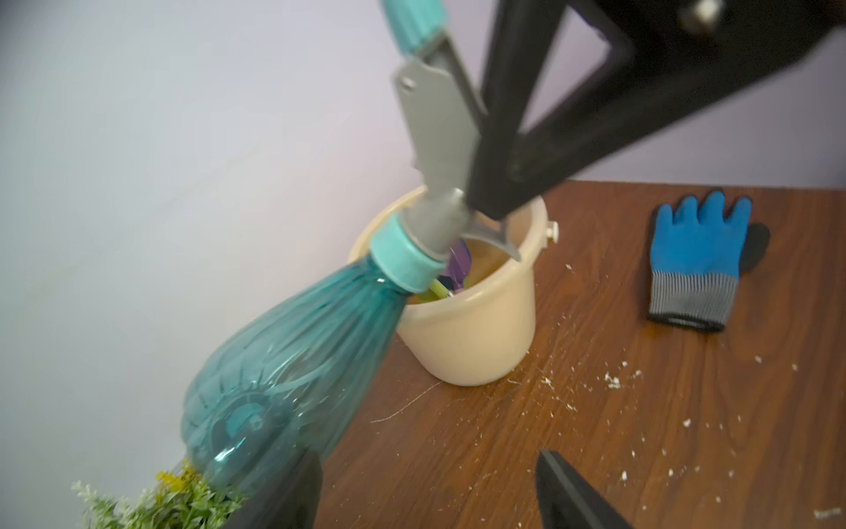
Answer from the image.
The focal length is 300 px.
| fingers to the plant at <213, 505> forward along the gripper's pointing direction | 7.0 cm |
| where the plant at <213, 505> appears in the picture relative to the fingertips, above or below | Below |
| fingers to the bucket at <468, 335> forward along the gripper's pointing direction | 18.1 cm |
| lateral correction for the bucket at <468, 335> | Right |
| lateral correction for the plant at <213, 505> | Left |
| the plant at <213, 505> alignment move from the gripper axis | 16.3 cm to the left, then 15.8 cm down |
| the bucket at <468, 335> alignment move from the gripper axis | 4.6 cm to the right, then 8.8 cm down |
